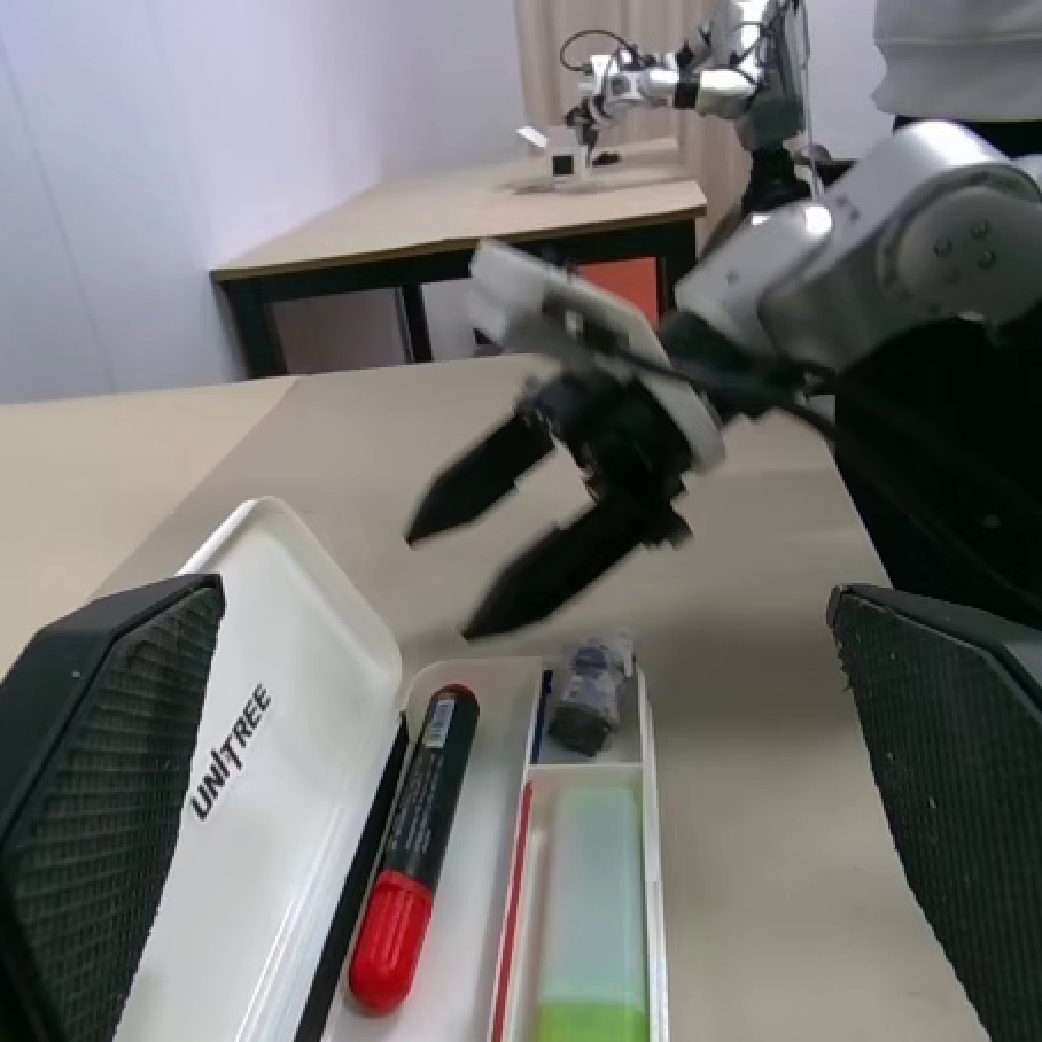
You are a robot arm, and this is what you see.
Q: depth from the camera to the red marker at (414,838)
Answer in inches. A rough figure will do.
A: 10 inches from the camera.
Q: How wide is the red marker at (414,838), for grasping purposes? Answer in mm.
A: Close to 16 millimetres.
